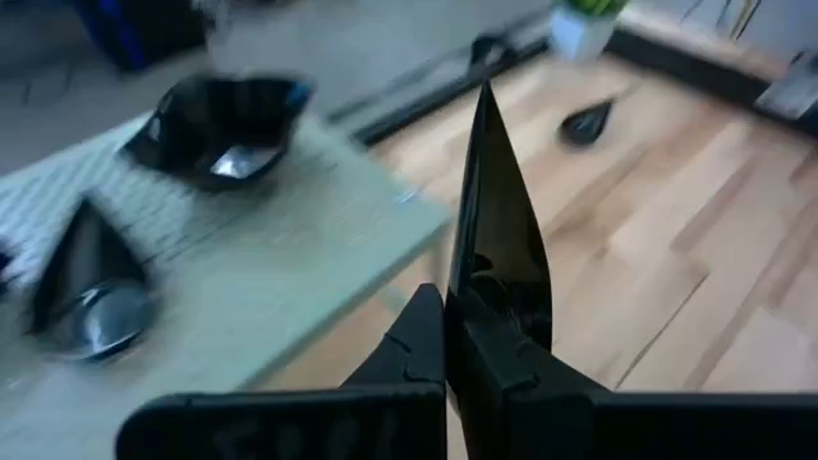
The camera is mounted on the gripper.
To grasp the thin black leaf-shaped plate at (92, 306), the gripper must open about 6cm.
